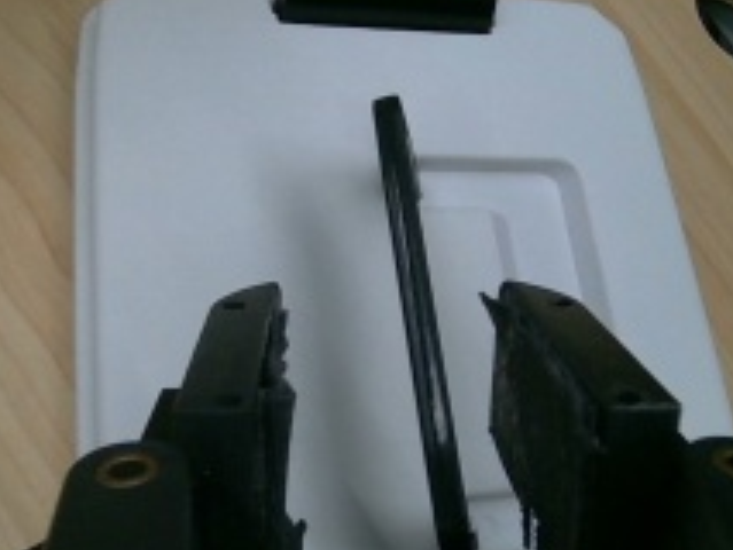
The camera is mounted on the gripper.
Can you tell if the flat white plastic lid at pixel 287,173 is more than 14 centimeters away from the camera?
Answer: Yes
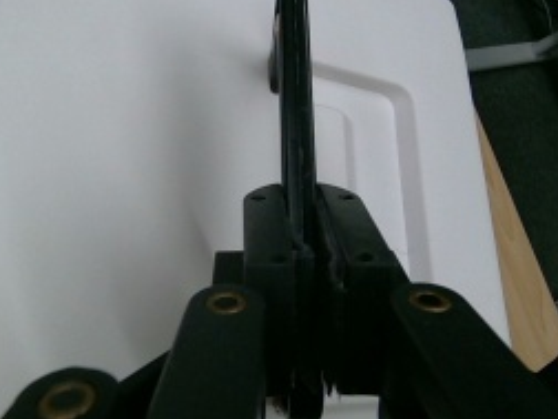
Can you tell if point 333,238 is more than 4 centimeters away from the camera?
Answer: Yes
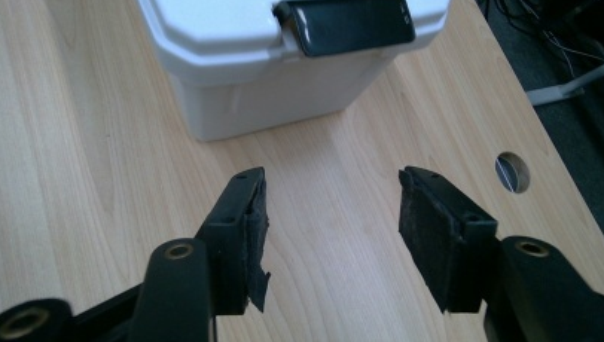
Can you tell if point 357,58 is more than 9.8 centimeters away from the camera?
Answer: Yes
